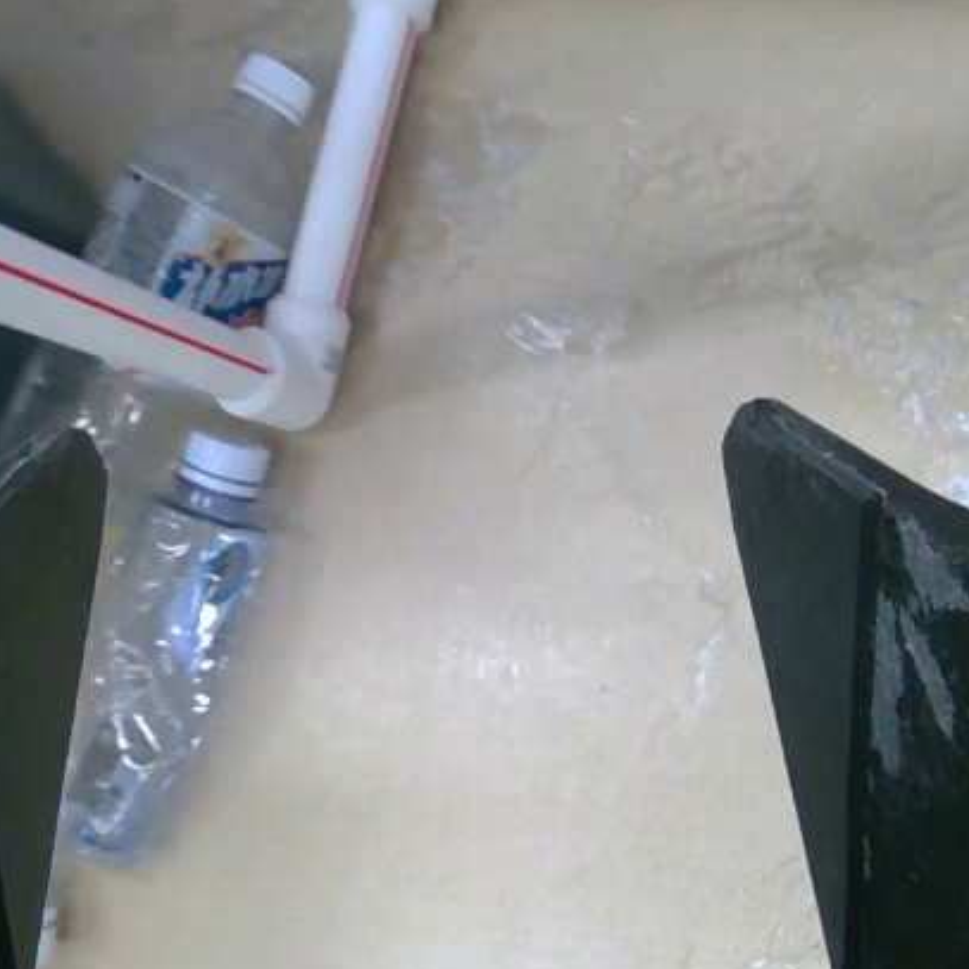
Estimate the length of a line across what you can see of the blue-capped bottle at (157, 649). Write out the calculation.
Actual span ≈ 17.0 cm
Edge pixels: (89, 852), (228, 441)
Span in pixels = √((228 - 89)² + (852 - 441)²) = 434 px
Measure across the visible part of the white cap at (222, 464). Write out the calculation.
Actual span ≈ 3.1 cm
Edge pixels: (184, 455), (265, 476)
Span in pixels = √((265 - 184)² + (476 - 455)²) = 84 px
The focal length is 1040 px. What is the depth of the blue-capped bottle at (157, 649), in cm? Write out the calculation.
Depth = focal length × actual span / span in pixels = 1040 × 17.0 / 434 = 40.7 cm
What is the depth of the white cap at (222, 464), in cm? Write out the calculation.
Depth = focal length × actual span / span in pixels = 1040 × 3.1 / 84 = 38.4 cm
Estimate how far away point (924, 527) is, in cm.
8.9
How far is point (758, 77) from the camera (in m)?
0.395
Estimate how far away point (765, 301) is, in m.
0.371
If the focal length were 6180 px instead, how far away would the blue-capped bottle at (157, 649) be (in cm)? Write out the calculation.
Depth = focal length × actual span / span in pixels = 6180 × 17.0 / 434 = 242.1 cm
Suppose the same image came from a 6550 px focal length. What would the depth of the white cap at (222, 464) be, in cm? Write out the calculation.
Depth = focal length × actual span / span in pixels = 6550 × 3.1 / 84 = 241.7 cm
